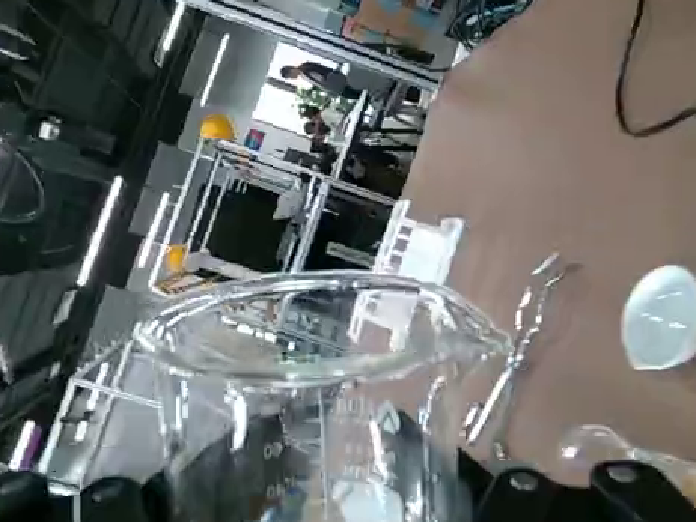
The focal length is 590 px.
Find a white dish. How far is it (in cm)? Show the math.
Pixel: (665, 324)
Edges: (667, 267), (667, 367)
Span in pixels = 367 - 267 = 100 px
Actual span ≈ 6.3 cm
Depth = focal length * actual span / span in pixels = 590 * 6.3 / 100 = 37.2 cm
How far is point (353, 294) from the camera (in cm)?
16.0
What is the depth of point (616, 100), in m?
0.547
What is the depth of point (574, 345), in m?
0.485
